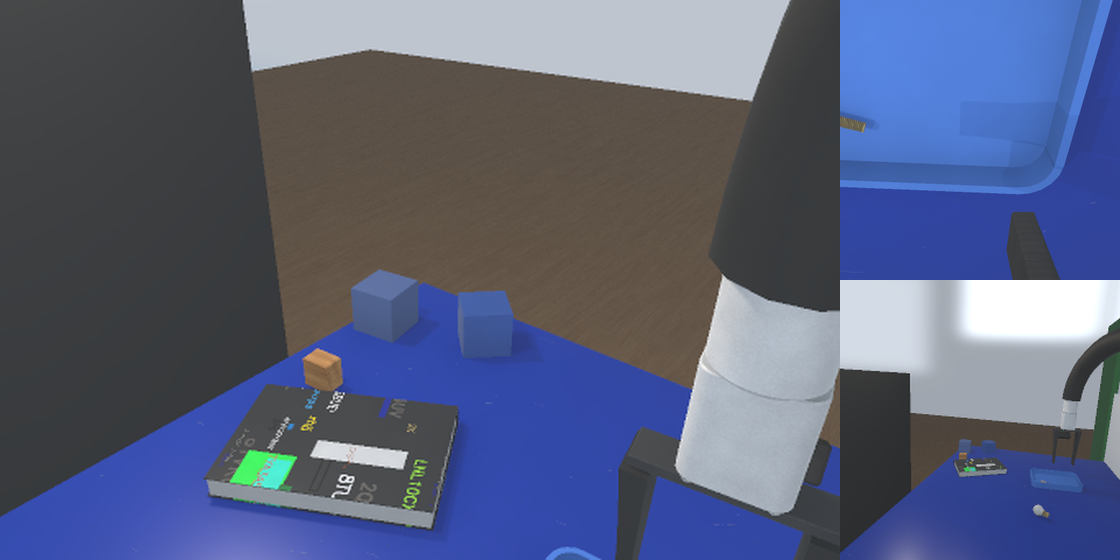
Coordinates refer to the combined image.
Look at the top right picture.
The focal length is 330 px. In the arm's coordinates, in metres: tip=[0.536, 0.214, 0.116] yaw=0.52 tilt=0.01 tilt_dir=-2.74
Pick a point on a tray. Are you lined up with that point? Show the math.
Tray: pixel (921, 91)
Going straight down, the gripper lands at: (923, 111)
Gap right in the image ~ 0.000 m
Gap up in the image ~ 0.012 m
Image right, in the arm's axes = (cos(yaw), sin(yaw)) = (cos(0.52), sin(0.52)) = (0.868, 0.497)
Image up, in the arm's axes = (-sin(yaw), cos(yaw)) = (-0.497, 0.868)
Move = gap right * image right + gap up * image up = 0.000 * (0.868, 0.497) + 0.012 * (-0.497, 0.868) = (-0.006, 0.010) m
New position = tip + move = (0.536, 0.214) + (-0.006, 0.010) = (0.530, 0.224) m
Distance to move = sqrt((-0.006)**2 + 0.010**2) = 0.012 m
Lined up (within 0.02 m)? 0.012 < 0.02, so yes
